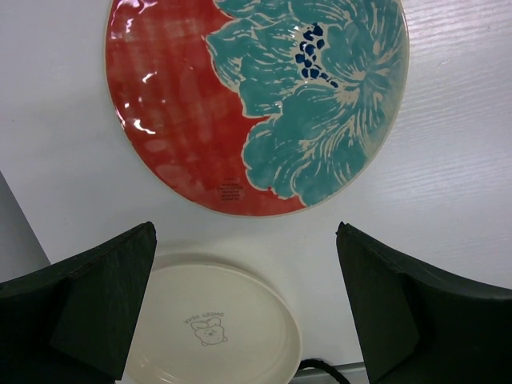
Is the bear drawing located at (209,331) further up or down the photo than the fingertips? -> Down.
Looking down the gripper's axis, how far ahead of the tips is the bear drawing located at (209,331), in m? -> Around 0.021 metres.
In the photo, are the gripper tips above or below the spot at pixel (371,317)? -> Above.
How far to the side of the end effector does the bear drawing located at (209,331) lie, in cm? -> Left: 4.7 centimetres.
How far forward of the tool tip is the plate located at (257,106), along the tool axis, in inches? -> Around 5.1 inches.
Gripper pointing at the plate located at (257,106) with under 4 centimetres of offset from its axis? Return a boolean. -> True
